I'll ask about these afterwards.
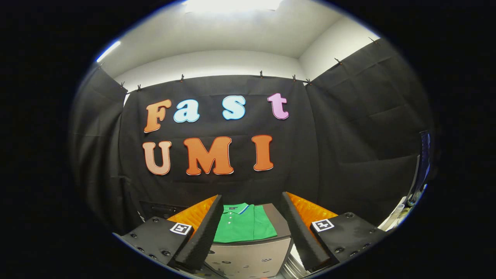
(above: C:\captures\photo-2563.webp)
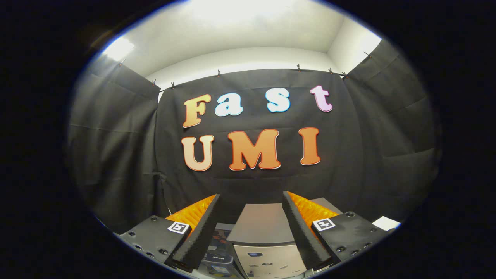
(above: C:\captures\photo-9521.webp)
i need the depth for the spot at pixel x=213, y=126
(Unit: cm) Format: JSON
{"answer_cm": 105.4}
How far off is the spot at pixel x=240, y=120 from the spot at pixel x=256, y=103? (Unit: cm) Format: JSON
{"answer_cm": 22.9}
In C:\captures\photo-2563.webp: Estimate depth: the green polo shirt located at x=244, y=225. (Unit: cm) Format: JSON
{"answer_cm": 40.3}
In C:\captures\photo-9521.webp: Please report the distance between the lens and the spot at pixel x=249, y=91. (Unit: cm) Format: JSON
{"answer_cm": 111.2}
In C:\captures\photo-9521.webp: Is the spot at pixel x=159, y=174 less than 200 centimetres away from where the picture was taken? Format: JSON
{"answer": true}
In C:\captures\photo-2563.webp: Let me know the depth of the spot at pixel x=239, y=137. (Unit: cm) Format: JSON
{"answer_cm": 111.6}
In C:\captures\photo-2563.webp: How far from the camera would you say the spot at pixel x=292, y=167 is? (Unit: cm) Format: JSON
{"answer_cm": 118.3}
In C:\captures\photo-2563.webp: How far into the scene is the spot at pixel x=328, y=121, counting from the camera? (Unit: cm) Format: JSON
{"answer_cm": 118.8}
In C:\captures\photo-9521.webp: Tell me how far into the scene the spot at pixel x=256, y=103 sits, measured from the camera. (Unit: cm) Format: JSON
{"answer_cm": 107.0}
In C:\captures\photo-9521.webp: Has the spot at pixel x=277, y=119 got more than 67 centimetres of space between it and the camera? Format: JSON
{"answer": true}
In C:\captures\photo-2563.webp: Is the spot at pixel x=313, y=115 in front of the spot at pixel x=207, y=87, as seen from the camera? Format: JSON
{"answer": false}
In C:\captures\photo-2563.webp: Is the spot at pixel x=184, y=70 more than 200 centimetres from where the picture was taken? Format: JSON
{"answer": false}
